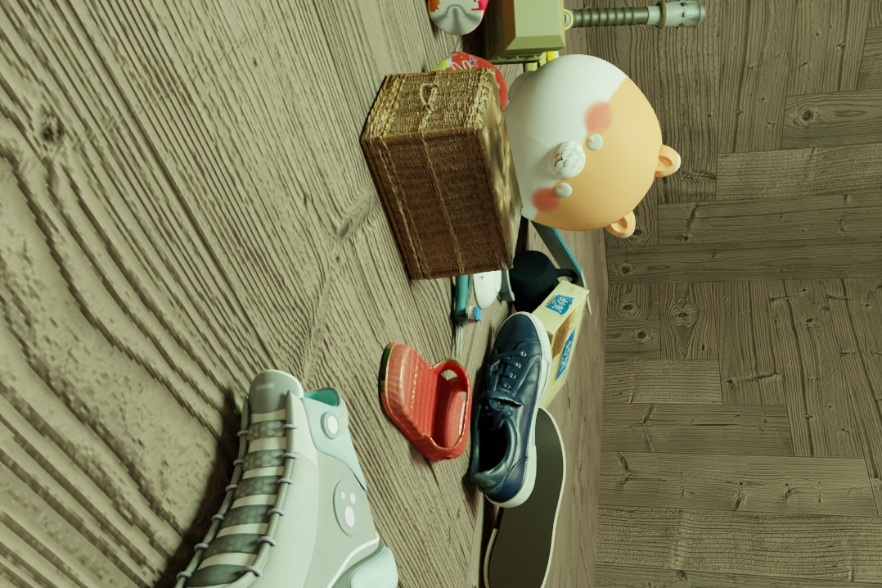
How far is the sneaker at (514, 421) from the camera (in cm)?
106.0
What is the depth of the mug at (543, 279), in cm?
130.9
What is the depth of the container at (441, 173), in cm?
76.2
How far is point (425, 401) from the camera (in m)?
0.784
